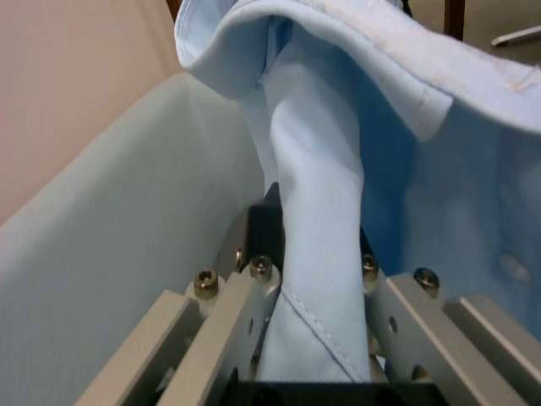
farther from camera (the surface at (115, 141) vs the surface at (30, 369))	The surface at (115, 141)
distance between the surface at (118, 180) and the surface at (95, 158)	2.6 inches
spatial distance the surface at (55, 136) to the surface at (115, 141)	4.7 inches
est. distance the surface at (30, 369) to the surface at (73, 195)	9.6 inches
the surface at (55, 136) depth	23.1 inches
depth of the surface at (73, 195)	22.2 inches
